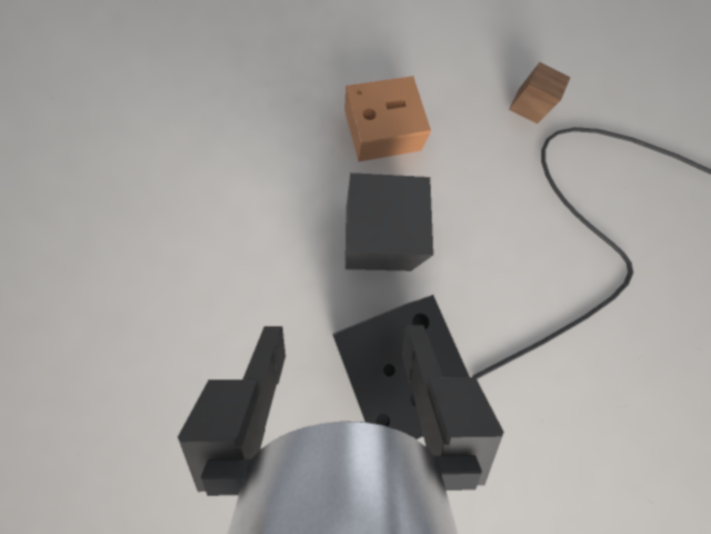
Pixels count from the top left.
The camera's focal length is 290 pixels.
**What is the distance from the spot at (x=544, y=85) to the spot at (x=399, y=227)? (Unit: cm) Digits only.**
22.5

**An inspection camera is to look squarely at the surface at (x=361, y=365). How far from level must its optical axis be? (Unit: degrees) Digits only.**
90

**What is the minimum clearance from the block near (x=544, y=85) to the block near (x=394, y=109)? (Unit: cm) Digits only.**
11.0

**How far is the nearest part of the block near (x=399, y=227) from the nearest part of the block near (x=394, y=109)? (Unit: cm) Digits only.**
4.7

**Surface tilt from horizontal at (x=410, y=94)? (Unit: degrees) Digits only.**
0

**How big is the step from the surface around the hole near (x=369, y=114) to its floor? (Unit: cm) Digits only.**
0.9

